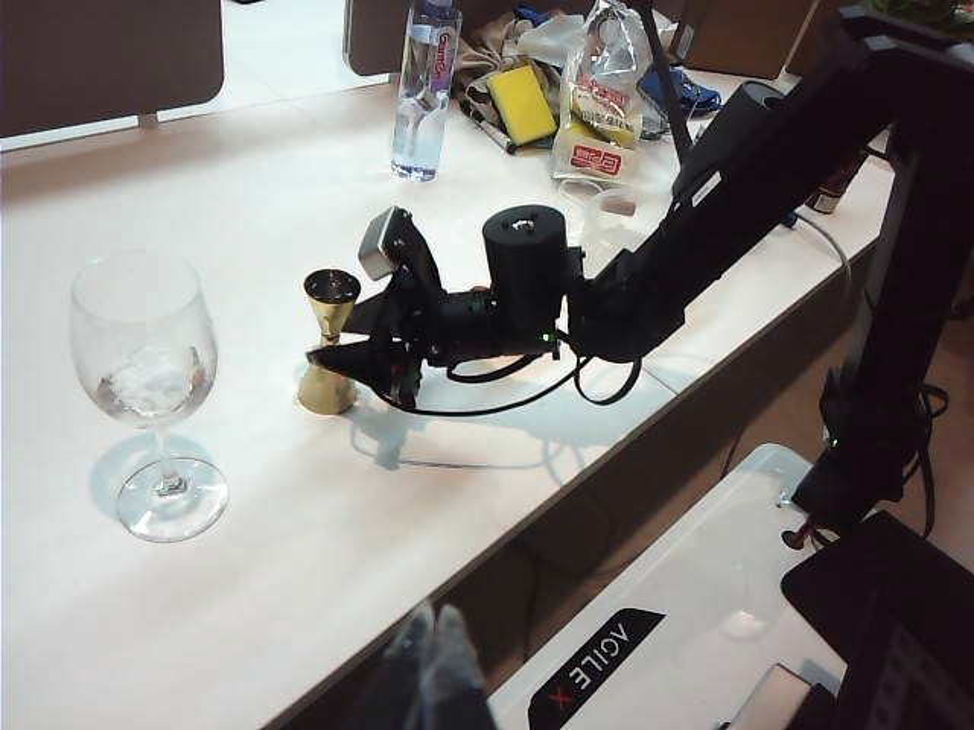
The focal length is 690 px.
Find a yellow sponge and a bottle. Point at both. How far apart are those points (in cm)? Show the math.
Yellow sponge: at (522, 101), depth ≈ 102.2 cm
Bottle: at (422, 92), depth ≈ 83.4 cm
Gap across the image ≈ 14.1 cm
Depth gap = 102.2 - 83.4 = 18.8 cm
Distance = √(gap across the image² + depth gap²) = √(14.1² + 18.8²) = 23.5 cm
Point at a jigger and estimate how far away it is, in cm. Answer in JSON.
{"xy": [329, 341], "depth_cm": 56.7}
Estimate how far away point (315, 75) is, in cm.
107.5
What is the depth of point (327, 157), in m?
0.91
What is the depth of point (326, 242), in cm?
77.8
